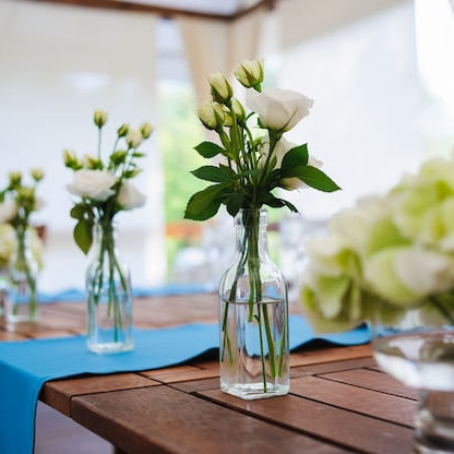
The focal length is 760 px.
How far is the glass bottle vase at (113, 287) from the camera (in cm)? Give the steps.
Edge pixels: (108, 222), (110, 354)
Actual size ≈ 24.6 cm
Size in pixels = √((110 − 108)² + (354 − 222)²) = 132 px
Distance from the camera = focal length × actual size / size in pixels = 760 × 24.6 / 132 = 141.6 cm
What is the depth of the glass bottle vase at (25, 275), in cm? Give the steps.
Edge pixels: (30, 227), (23, 322)
Actual size ≈ 25.1 cm
Size in pixels = √((30 − 23)² + (322 − 227)²) = 95 px
Distance from the camera = focal length × actual size / size in pixels = 760 × 25.1 / 95 = 200.8 cm
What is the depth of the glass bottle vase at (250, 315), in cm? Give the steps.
Edge pixels: (255, 210), (254, 399)
Actual size ≈ 24.7 cm
Size in pixels = √((255 − 254)² + (399 − 210)²) = 189 px
Distance from the camera = focal length × actual size / size in pixels = 760 × 24.7 / 189 = 99.3 cm
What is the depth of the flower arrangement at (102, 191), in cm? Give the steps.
Edge pixels: (101, 109), (86, 254)
Actual size ≈ 28.1 cm
Size in pixels = √((101 − 86)² + (254 − 109)²) = 146 px
Distance from the camera = focal length × actual size / size in pixels = 760 × 28.1 / 146 = 146.3 cm
